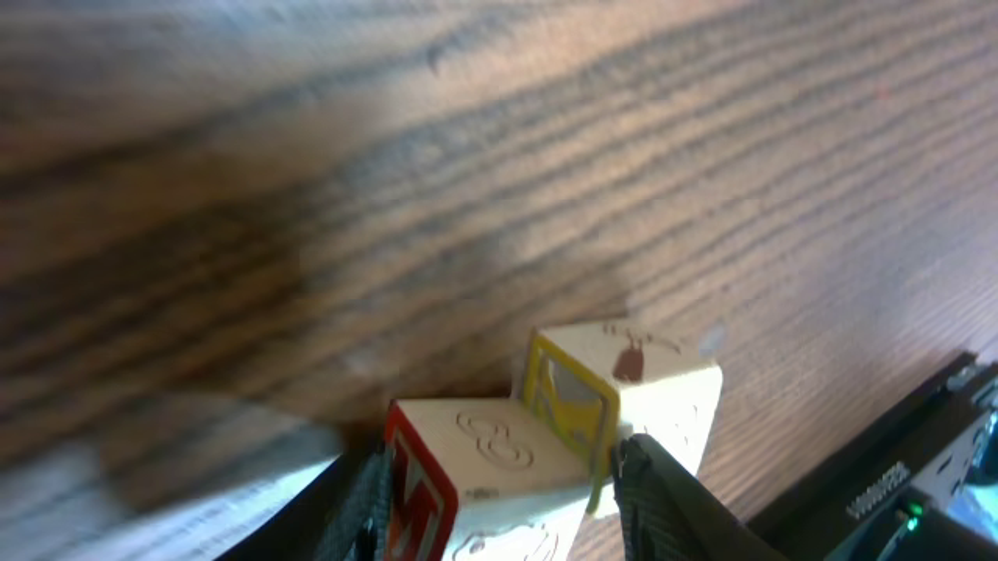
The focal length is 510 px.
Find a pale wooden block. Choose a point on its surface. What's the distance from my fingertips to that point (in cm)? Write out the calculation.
Where the fingertips would meet: at (496, 460), depth ≈ 9.5 cm
Pale wooden block: at (490, 477), depth ≈ 8.8 cm
Ahead = object depth - fingertip depth = 8.8 - 9.5 = -0.7 cm
Right of the fingertips ≈ -0.1 cm
Down from the fingertips ≈ 0.1 cm
Total distance = √(ahead² + right² + down²) = √((-0.7)² + (-0.1)² + 0.1²) = 0.7 cm
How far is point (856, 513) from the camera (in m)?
0.210
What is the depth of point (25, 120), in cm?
6.1
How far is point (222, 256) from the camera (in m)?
0.077
